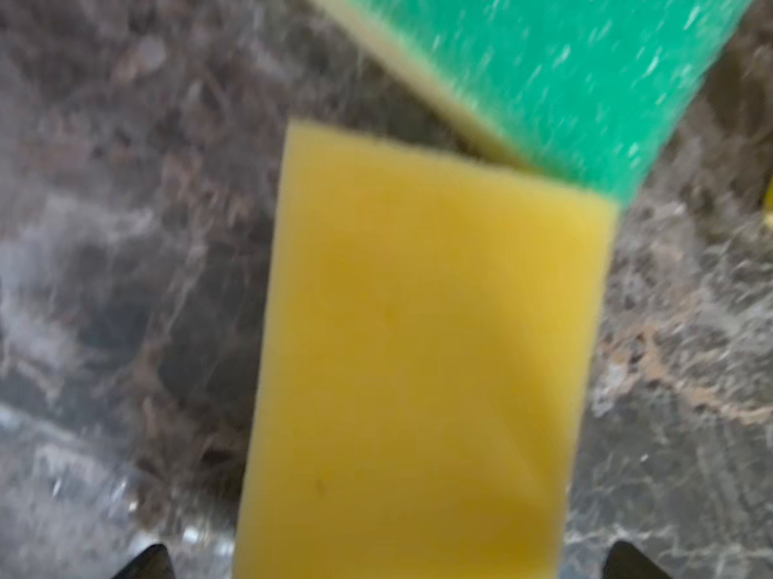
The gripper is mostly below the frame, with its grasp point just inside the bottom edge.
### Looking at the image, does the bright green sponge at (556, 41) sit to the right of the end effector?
yes

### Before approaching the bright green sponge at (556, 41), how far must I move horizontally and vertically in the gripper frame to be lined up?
right 0.040 m; up 0.095 m

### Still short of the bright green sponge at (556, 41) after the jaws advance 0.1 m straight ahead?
no

